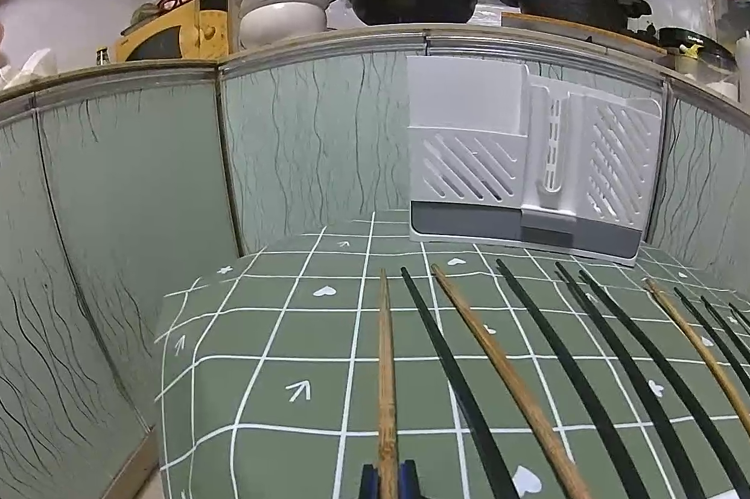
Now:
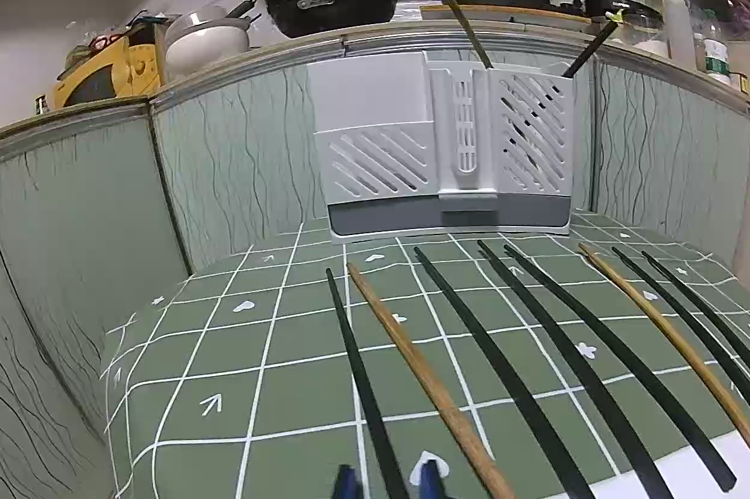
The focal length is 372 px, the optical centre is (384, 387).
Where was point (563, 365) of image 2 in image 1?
[635, 399]
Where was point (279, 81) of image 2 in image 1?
[356, 65]
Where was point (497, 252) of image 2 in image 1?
[573, 276]
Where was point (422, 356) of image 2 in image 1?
[515, 372]
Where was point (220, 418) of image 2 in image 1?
[309, 407]
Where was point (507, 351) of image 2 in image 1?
[590, 378]
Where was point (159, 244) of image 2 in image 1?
[212, 211]
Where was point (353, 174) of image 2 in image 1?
[442, 174]
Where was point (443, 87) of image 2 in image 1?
[540, 105]
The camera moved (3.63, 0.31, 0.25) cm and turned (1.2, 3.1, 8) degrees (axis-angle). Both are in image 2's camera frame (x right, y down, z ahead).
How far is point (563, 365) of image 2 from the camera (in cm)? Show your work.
In image 1: (635, 399)
Lens distortion: too large to triangulate
Estimated depth: about 17.0 cm
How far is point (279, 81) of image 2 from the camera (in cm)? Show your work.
In image 1: (356, 65)
Lens distortion: too large to triangulate
Estimated depth: about 49.8 cm
